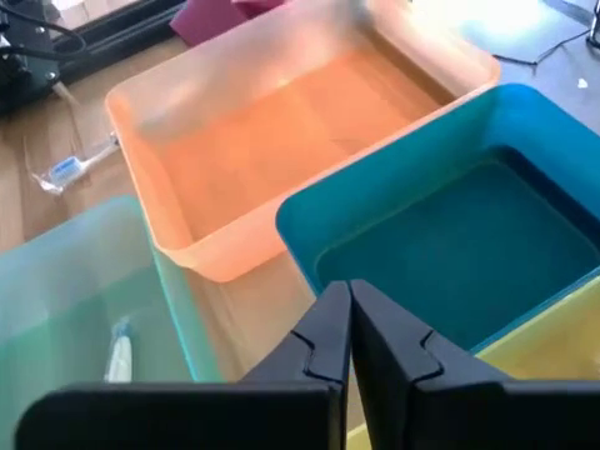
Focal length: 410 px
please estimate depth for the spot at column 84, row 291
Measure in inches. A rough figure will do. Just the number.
12

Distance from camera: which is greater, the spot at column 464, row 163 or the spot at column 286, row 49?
spot at column 286, row 49

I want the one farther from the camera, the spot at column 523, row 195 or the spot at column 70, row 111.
spot at column 70, row 111

